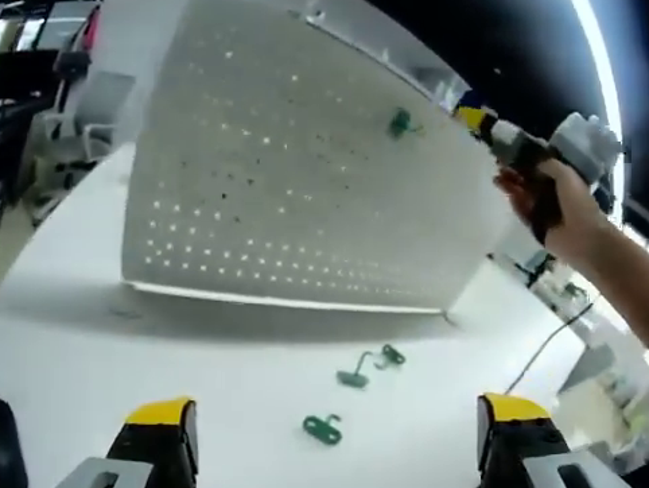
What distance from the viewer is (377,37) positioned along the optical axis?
94.56 inches

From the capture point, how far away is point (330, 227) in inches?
15.80

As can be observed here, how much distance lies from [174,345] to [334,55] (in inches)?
14.81

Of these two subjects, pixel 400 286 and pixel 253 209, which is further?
pixel 400 286

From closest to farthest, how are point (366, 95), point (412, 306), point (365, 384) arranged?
1. point (366, 95)
2. point (365, 384)
3. point (412, 306)

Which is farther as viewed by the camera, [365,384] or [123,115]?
[123,115]

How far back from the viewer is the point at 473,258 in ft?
1.97

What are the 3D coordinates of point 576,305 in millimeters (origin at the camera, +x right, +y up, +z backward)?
(3075, -669, -2408)

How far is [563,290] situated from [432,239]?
11.766 feet

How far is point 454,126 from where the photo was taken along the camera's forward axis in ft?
1.26

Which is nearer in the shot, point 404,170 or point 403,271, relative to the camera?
point 404,170

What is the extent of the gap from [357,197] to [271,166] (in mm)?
130

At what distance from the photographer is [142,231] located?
0.29m

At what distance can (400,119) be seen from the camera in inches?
13.72

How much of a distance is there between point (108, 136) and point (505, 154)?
206.6cm

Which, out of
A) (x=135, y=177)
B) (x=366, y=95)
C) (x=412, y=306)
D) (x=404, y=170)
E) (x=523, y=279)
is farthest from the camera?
(x=523, y=279)

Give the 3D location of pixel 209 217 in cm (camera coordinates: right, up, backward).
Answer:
(-13.8, 3.3, -32.3)

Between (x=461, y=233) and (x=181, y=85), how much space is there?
0.53m

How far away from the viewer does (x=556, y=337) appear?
98.9 cm

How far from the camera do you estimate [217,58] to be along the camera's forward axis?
232mm

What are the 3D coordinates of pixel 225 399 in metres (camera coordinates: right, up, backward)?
(-0.105, -0.159, -0.254)

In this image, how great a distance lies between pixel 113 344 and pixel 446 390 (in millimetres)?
489

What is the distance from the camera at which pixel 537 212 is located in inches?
9.65
